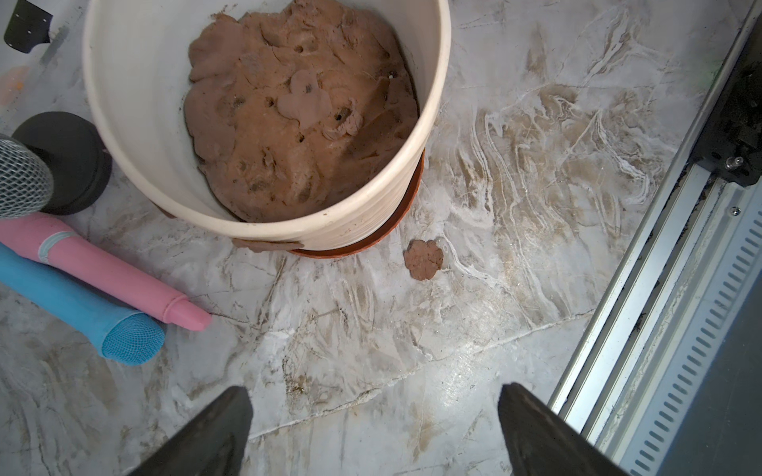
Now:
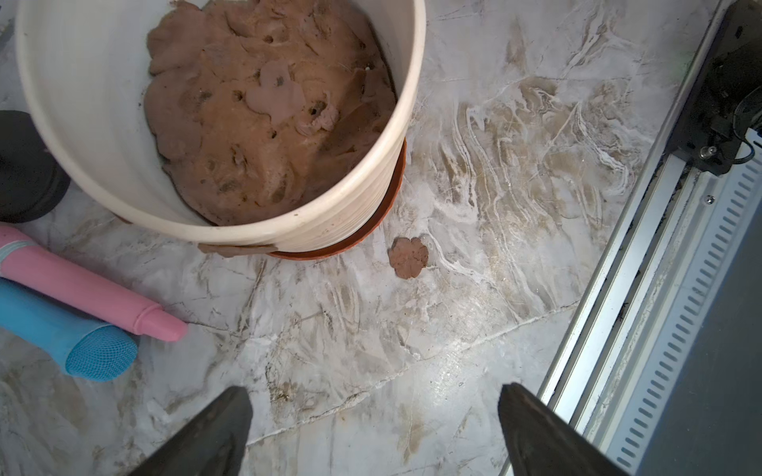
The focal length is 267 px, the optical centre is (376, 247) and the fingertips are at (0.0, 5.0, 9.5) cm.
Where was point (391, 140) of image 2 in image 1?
[415, 146]
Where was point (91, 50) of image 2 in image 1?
[142, 60]
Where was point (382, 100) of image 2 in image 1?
[404, 107]
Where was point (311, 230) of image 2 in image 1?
[336, 229]
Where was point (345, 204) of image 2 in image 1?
[369, 205]
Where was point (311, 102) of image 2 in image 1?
[337, 108]
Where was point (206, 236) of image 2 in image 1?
[242, 231]
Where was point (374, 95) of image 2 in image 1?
[396, 102]
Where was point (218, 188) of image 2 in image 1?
[248, 187]
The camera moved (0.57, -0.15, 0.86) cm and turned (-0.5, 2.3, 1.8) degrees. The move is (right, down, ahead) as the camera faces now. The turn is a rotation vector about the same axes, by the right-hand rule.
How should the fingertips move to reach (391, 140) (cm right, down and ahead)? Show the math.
Match in image 1: (415, 146)
Lens distortion: small
With the camera's turn undone = (415, 146) rotated by (0.5, -2.3, -1.8) degrees = (401, 143)
Shift in x = 401 - 391 = 10 px
Pixels from centre = 401 - 376 = 25 px
Depth = (focal length * move right - pixels from centre * move ahead) / shift = (267 * 0.57 - 25 * 0.86) / 10 = (152.19 - 21.5) / 10 = 130.69 / 10 = 13.1 cm
Right of the camera ≈ 0.8 cm
Down from the camera ≈ -4.9 cm
From the fingertips = (right, down, depth) - fingertips = (0.8, -4.9, 13.1) - (0.0, 5.0, 9.5) = (0.8, -9.9, 3.6) cm
Is that point where the fingertips would close? no
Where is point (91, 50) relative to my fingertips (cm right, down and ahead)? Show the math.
Match in image 1: (142, 60)
Lens distortion: small
With the camera's turn undone = (142, 60) rotated by (0.5, -2.3, -1.8) degrees = (115, 57)
Shift in x = 115 - 91 = 24 px
Pixels from centre = 115 - 376 = -261 px
Depth = (focal length * move right - pixels from centre * move ahead) / shift = (267 * 0.57 - (-261) * 0.86) / 24 = (152.19 - (-224.46)) / 24 = 376.65 / 24 = 15.7 cm
Right of the camera ≈ -16.7 cm
Down from the camera ≈ -10.9 cm
From the fingertips = (right, down, depth) - fingertips = (-16.7, -10.9, 15.7) - (0.0, 5.0, 9.5) = (-16.7, -15.9, 6.2) cm
Is that point where the fingertips would close? no
